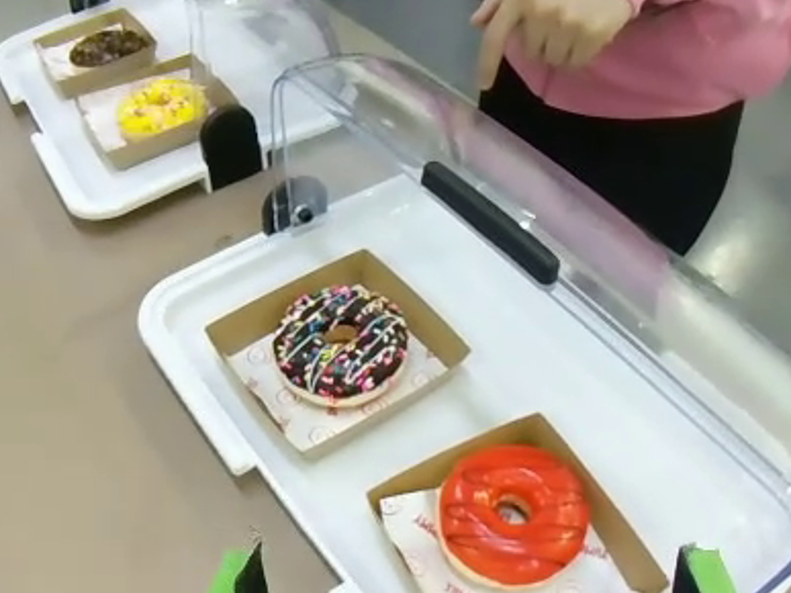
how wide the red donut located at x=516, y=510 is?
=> 90 mm
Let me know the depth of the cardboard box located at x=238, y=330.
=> 517 mm
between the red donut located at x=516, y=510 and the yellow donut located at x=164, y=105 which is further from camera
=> The yellow donut
